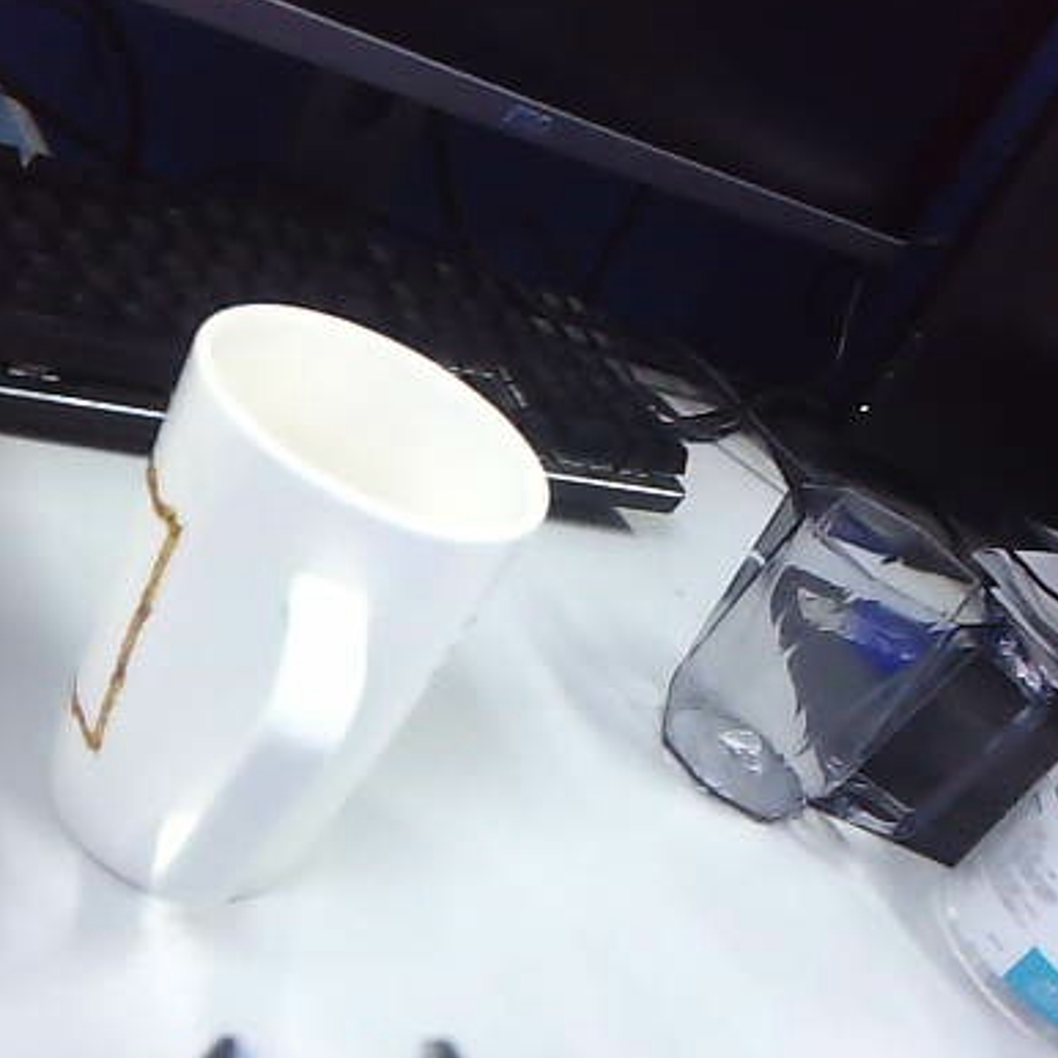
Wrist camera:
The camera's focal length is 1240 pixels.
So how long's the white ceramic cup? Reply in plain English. I'd put the white ceramic cup at 13.9cm.
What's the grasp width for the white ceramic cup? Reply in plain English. Close to 7.0cm.
